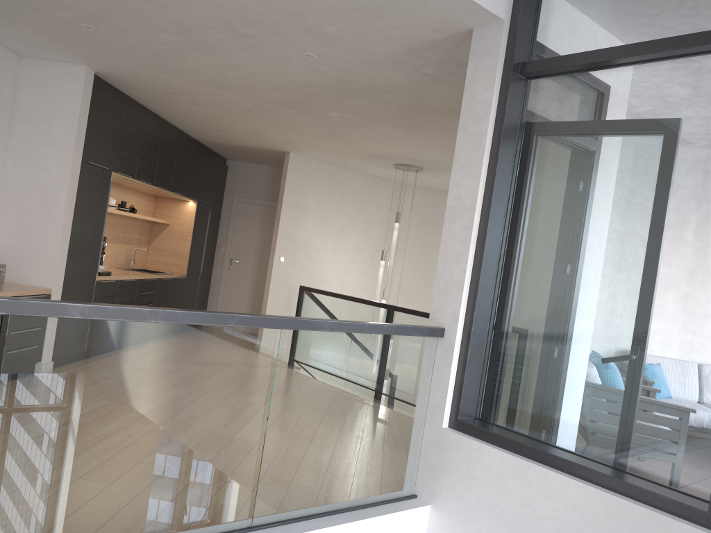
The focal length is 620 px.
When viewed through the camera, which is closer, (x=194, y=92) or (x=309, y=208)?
(x=194, y=92)

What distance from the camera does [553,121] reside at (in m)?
3.05

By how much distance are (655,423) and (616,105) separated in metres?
1.41

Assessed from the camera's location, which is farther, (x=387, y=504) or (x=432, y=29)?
(x=432, y=29)

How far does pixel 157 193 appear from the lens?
8.00m

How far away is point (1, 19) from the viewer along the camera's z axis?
4.39 m

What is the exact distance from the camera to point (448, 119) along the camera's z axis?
17.3ft

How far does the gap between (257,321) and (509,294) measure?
1358 millimetres

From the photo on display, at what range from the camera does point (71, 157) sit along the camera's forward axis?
531 centimetres

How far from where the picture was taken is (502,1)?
122 inches

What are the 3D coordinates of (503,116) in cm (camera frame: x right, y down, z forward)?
(75, -76, 313)

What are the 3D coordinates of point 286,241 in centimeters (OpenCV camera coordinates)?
(-93, -33, 831)

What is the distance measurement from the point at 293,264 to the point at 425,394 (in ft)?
17.8

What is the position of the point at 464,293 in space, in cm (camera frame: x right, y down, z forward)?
(56, 14, 315)

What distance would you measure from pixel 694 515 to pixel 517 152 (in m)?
1.82

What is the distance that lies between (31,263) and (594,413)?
4.70m

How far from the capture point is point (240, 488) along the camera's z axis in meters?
2.50

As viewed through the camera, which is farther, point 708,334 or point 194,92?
point 194,92

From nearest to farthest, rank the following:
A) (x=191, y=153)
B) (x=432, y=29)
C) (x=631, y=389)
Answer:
(x=631, y=389)
(x=432, y=29)
(x=191, y=153)

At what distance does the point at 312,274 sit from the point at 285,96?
12.1 feet

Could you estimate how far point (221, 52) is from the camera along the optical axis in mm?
4369

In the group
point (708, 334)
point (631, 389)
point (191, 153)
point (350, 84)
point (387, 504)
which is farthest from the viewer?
point (191, 153)

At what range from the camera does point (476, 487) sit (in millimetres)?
2950
